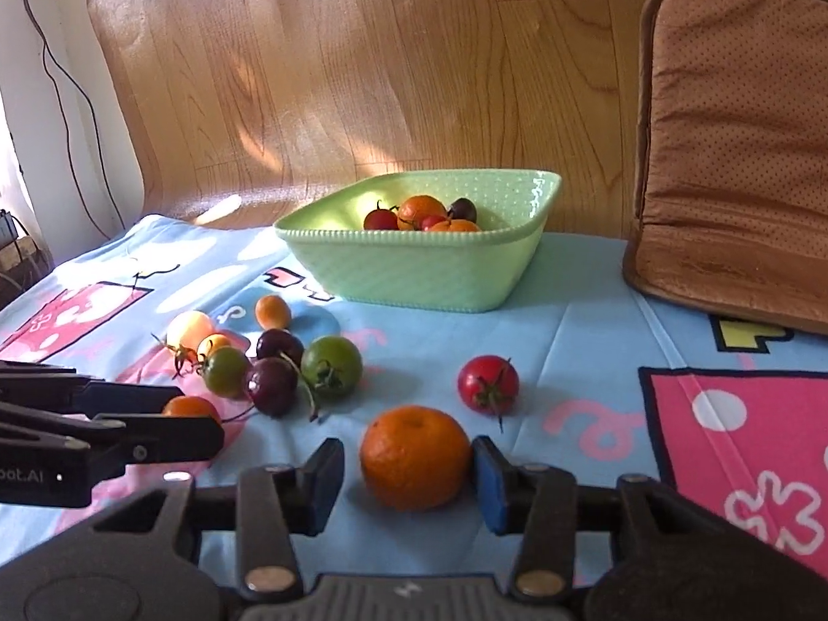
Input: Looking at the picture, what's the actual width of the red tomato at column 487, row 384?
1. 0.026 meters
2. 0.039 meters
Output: 1
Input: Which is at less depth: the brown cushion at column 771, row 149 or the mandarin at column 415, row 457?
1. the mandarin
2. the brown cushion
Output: 1
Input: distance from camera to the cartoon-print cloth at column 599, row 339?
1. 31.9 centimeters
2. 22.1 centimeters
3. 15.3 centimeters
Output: 2
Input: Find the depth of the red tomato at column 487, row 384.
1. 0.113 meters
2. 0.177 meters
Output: 2
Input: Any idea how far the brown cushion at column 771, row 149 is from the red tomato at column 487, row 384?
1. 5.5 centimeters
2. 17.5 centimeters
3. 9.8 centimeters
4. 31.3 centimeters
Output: 4
